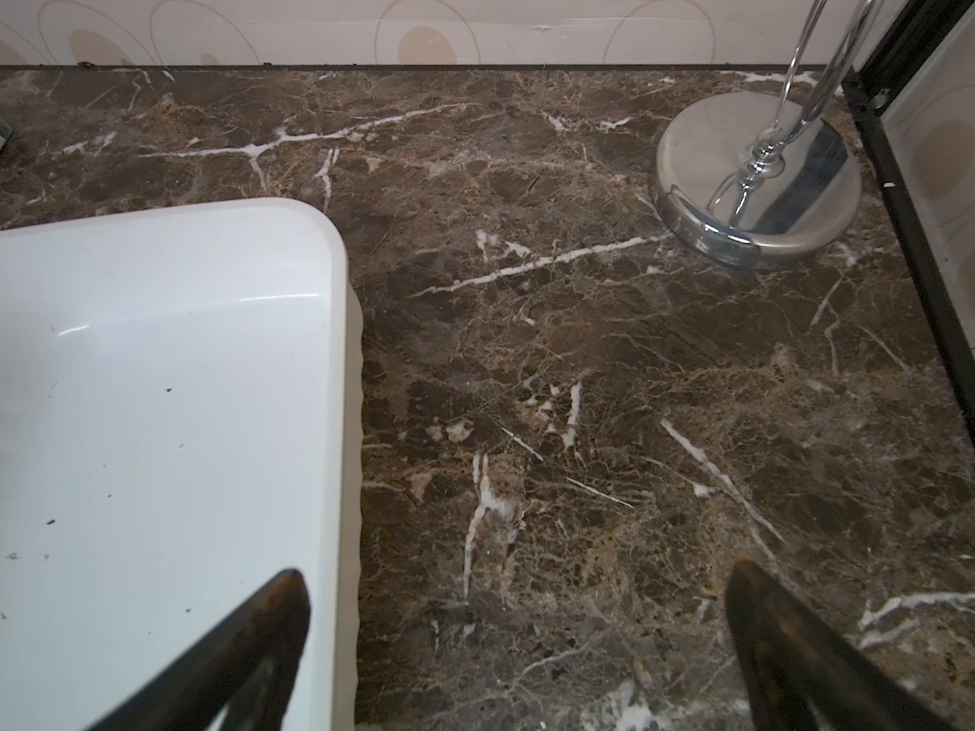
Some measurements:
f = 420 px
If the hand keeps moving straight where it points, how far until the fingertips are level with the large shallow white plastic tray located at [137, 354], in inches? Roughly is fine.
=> 7 inches
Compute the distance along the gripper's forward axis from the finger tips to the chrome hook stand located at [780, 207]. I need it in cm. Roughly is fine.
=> 24 centimetres
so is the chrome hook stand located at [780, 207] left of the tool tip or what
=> no
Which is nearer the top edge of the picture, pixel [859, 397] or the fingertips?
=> pixel [859, 397]
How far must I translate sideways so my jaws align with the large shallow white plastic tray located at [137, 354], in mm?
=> 254 millimetres left
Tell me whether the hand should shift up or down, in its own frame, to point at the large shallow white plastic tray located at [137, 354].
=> down
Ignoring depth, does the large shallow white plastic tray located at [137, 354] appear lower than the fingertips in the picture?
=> no
